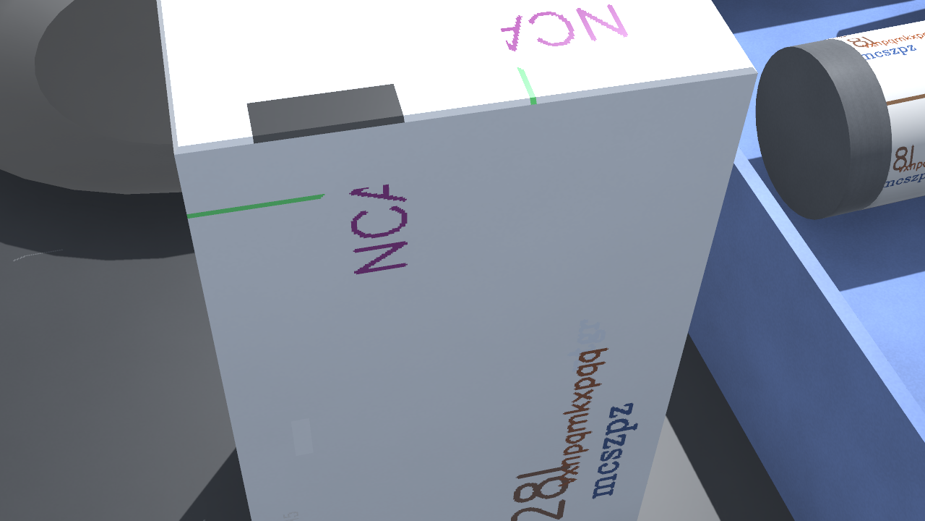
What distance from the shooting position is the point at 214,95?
185 mm

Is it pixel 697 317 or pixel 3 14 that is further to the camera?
pixel 3 14

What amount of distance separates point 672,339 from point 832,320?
6.7cm

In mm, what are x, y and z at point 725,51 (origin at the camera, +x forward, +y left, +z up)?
(196, -44, 35)

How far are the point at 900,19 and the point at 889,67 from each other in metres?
0.131

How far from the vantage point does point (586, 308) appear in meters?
0.230

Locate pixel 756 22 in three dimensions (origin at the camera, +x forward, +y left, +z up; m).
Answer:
(0.488, -0.123, 0.099)

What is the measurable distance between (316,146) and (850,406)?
6.72 inches

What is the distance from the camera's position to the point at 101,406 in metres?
0.355

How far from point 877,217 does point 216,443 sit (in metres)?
0.240

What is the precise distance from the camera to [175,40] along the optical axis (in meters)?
0.194

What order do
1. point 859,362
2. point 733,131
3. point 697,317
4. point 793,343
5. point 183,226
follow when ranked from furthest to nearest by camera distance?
point 183,226 → point 697,317 → point 793,343 → point 859,362 → point 733,131

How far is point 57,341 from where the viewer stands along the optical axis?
370 millimetres

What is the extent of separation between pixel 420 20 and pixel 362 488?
0.360 ft

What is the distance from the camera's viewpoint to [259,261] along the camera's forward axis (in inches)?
7.80

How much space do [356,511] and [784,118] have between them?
0.726ft

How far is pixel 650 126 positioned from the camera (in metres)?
0.197

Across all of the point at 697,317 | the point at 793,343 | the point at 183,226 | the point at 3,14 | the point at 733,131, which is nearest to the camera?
the point at 733,131

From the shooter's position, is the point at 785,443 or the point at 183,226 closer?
the point at 785,443

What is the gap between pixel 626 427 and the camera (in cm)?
26.6

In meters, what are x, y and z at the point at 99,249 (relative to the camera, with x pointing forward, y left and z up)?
(0.397, 0.123, 0.004)

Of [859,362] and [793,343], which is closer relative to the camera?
[859,362]

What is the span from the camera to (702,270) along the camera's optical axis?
0.230 m
